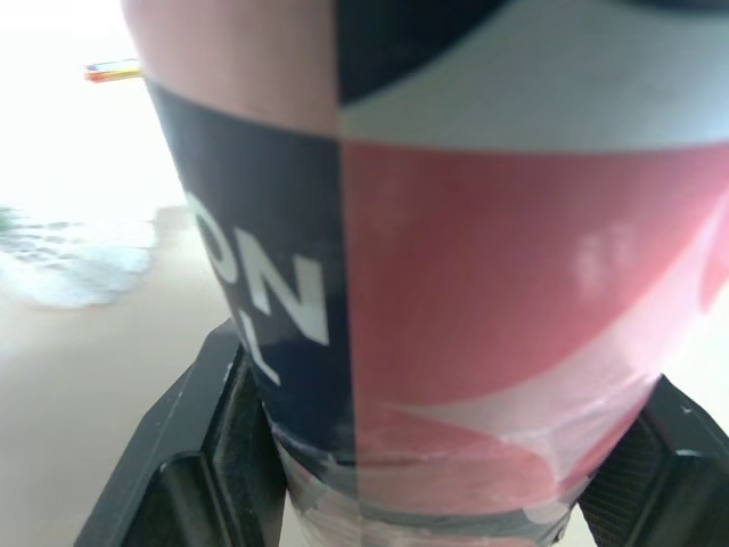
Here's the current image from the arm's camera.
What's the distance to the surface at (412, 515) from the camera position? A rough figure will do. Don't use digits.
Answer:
Fifty-nine millimetres
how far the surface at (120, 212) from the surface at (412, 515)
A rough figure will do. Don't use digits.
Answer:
One hundred ninety-six millimetres
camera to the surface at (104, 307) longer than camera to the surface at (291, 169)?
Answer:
Yep
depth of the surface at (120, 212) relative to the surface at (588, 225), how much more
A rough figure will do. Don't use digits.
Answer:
One hundred sixty-one millimetres
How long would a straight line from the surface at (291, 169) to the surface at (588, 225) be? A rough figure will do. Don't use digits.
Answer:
Twenty-eight millimetres
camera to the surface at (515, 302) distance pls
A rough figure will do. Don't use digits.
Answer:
Forty-seven millimetres
